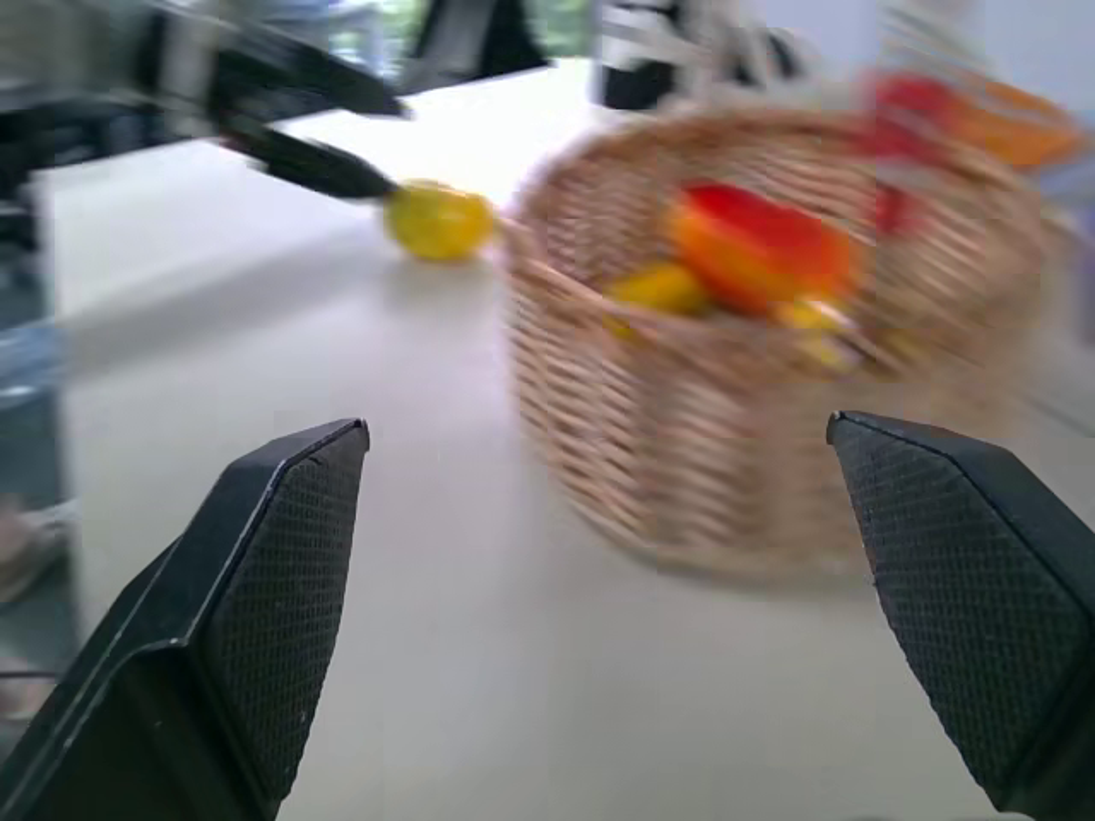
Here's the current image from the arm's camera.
What's the lemon seen at x=442, y=223's width? Answer: Just about 4.4 cm.
How long is it, the lemon seen at x=442, y=223? Answer: Approximately 6.2 cm.
